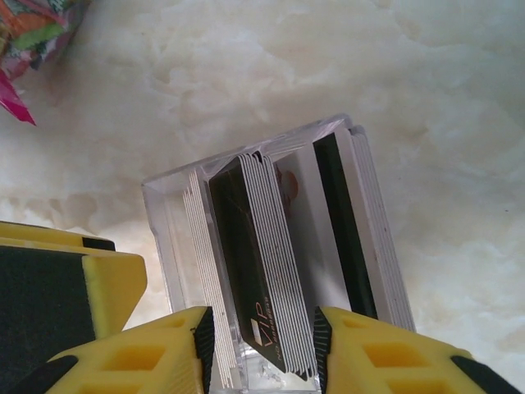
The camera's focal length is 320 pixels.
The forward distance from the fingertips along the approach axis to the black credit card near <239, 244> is 4.4 centimetres.
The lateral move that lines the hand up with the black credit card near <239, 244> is 1.0 centimetres to the left.
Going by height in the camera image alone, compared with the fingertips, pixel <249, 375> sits lower.
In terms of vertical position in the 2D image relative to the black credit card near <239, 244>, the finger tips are further down.
